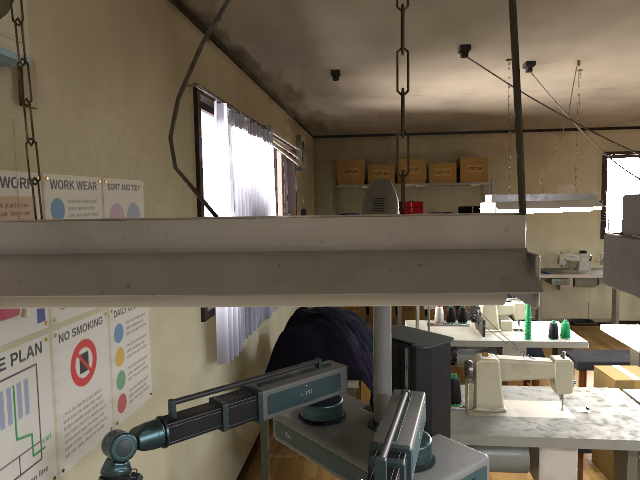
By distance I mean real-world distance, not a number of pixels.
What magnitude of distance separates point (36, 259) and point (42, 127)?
0.734 metres

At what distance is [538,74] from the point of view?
3557 millimetres

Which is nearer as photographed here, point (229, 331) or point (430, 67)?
point (229, 331)

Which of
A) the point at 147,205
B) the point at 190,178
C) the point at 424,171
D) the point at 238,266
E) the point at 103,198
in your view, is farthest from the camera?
the point at 424,171

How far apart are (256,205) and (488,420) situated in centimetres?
175.5

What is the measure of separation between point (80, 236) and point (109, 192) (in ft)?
3.193

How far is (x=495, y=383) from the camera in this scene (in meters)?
2.204

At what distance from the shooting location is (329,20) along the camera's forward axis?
7.912 ft

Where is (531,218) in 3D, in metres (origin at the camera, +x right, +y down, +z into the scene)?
(2.695, -0.274, 6.596)

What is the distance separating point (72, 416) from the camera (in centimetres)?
138.5

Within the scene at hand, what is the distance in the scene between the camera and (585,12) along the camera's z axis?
92.93 inches

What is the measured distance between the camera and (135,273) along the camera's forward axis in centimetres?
65.2

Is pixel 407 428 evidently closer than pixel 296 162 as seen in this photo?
Yes

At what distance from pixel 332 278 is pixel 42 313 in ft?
3.108

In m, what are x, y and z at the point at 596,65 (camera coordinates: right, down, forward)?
(1.781, -1.124, 3.334)

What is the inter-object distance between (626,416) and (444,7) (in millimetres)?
1902

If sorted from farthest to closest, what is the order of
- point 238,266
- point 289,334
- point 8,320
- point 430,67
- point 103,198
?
point 430,67
point 289,334
point 103,198
point 8,320
point 238,266

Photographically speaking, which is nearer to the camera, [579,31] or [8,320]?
[8,320]

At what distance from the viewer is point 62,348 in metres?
1.343

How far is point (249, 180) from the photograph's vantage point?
2935 mm

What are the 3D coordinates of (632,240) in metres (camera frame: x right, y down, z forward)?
(0.348, 0.001, 0.576)

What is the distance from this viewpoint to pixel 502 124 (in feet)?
19.743

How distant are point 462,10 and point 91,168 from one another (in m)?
1.736
